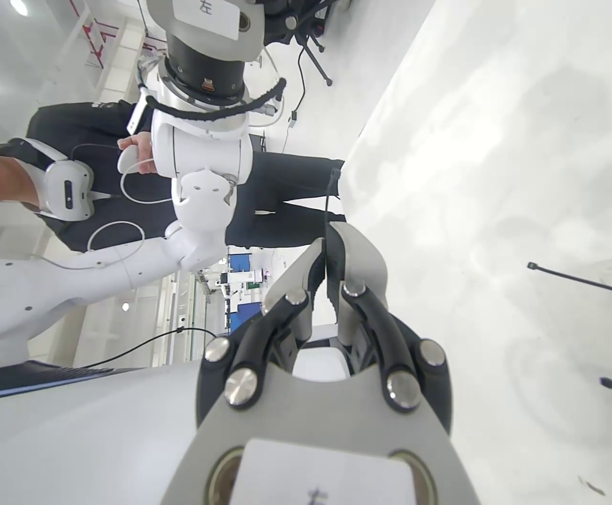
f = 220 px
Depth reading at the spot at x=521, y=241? 184 millimeters
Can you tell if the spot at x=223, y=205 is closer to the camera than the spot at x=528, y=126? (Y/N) N
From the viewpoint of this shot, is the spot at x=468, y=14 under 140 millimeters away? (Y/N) N
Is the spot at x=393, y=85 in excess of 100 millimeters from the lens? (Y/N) Y
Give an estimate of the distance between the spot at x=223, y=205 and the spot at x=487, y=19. 368 millimeters
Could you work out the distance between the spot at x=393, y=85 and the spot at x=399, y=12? 1408 millimeters
